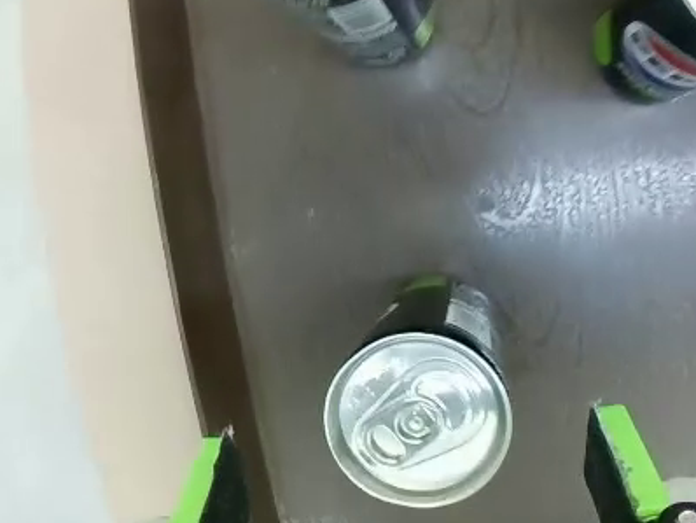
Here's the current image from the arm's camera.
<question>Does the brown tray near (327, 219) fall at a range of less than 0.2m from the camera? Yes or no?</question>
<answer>No</answer>
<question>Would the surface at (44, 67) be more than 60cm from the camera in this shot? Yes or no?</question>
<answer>No</answer>
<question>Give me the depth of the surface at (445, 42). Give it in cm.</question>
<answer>27.4cm</answer>
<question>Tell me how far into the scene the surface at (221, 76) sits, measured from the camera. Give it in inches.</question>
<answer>11.7in</answer>
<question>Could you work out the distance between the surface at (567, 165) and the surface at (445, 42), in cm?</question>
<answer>7.8cm</answer>
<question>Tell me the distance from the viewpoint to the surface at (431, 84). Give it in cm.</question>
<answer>27.8cm</answer>
